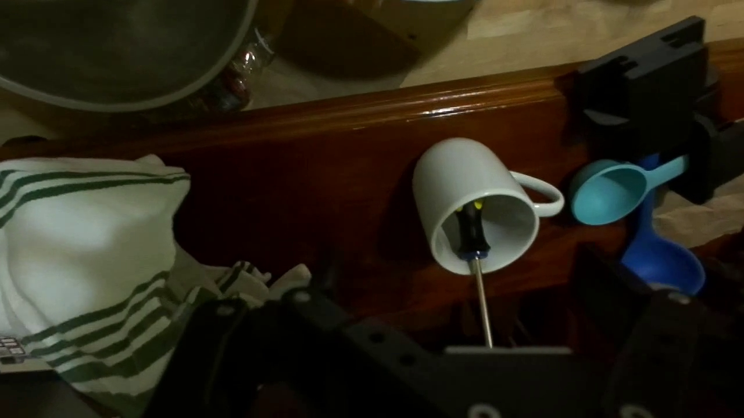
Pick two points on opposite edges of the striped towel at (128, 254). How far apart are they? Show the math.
Physical span ≈ 16.7 cm
Edge pixels: (43, 362), (190, 178)
Span in the image = sqrt((190 - 43)^2 + (362 - 178)^2) = 236 px
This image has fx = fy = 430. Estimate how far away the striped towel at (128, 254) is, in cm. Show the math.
Depth = focal length * physical span / span in the image = 430 * 16.7 / 236 = 30.4 cm
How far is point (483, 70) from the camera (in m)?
0.506
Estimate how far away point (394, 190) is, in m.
0.401
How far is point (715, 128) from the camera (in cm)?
37.6
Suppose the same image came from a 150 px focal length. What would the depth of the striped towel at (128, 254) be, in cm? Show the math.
Depth = focal length * physical span / span in the image = 150 * 16.7 / 236 = 10.6 cm
